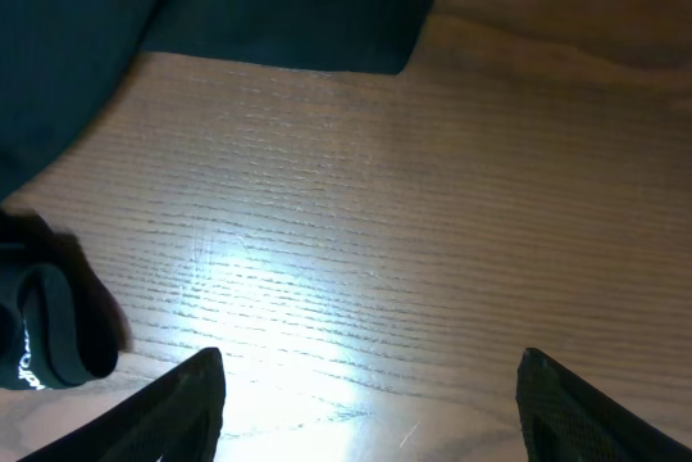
> How much approach distance remains between the fingertips and the dark cuff at column 33, row 326?
(A) 58 mm
(B) 87 mm
(B)
> Sideways, where's the dark cuff at column 33, row 326 compared to the fingertips?
(A) right 161 mm
(B) left 161 mm
(B)
